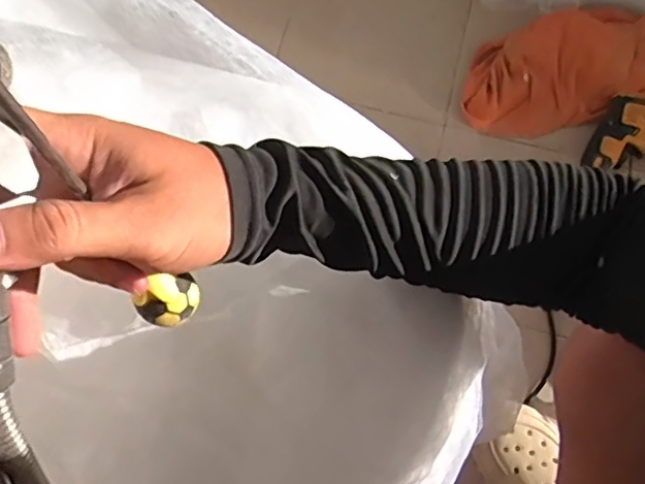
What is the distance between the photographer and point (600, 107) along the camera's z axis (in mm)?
903

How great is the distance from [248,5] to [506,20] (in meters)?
0.432

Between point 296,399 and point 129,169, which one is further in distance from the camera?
point 296,399

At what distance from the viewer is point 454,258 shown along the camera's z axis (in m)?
0.335

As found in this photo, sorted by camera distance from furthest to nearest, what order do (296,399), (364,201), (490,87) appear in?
(490,87), (296,399), (364,201)

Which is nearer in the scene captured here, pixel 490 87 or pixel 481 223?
pixel 481 223

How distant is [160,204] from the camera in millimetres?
240

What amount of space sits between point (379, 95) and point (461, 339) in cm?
66.5

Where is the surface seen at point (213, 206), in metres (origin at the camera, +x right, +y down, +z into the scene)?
(-0.048, -0.015, 0.258)

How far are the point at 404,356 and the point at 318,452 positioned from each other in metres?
0.077

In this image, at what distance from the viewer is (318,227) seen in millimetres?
300

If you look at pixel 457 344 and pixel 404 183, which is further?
pixel 457 344

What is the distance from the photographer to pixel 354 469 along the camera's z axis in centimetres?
34.6

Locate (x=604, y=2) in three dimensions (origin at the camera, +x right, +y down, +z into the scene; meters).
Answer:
(0.473, -0.402, 0.962)

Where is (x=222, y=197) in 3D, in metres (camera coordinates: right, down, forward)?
(-0.045, -0.020, 0.261)

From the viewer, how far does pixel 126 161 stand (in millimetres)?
241

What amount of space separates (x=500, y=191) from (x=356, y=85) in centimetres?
70.6

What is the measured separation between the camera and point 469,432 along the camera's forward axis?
1.312ft

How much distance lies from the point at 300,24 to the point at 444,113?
0.281 m

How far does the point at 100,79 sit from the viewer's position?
348 mm

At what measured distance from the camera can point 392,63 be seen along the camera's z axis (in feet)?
3.128

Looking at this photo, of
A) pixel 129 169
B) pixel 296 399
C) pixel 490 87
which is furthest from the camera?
pixel 490 87

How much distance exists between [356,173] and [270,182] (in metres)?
0.050
